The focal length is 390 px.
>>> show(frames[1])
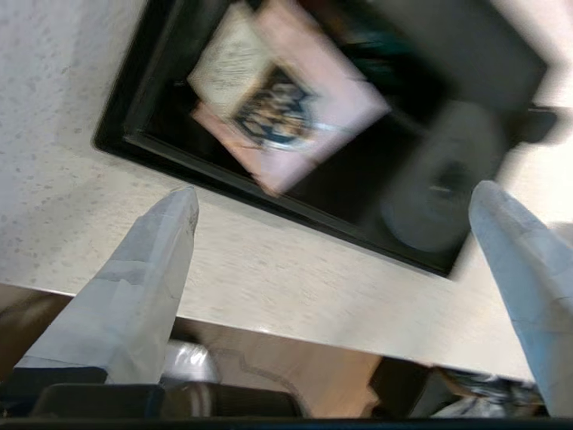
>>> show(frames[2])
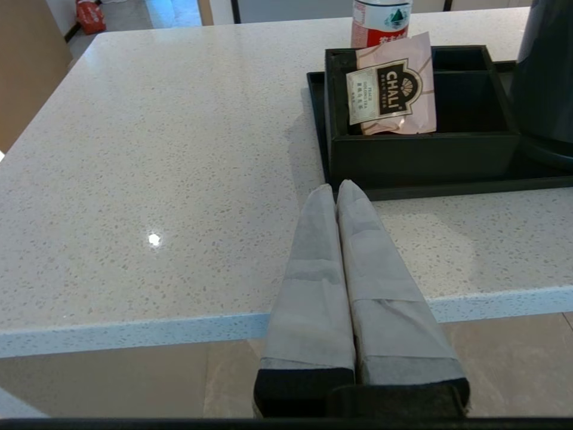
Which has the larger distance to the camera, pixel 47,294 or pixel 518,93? Pixel 518,93 sits farther back.
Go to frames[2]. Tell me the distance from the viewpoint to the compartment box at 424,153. Depth: 344 mm.
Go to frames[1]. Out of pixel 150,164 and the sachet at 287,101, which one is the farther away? Pixel 150,164 is further away.
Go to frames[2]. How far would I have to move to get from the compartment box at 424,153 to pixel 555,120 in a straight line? Around 128 mm, point to point.
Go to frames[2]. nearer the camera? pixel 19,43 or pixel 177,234 That's pixel 177,234.
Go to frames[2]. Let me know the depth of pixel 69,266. 342 mm or so.
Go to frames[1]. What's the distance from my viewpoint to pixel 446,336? Roughly 455 mm from the viewpoint.
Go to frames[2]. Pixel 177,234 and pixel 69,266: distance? Just about 94 mm.
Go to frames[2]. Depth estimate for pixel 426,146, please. Estimated at 338 mm.
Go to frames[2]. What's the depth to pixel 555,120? Estimated at 348 mm.
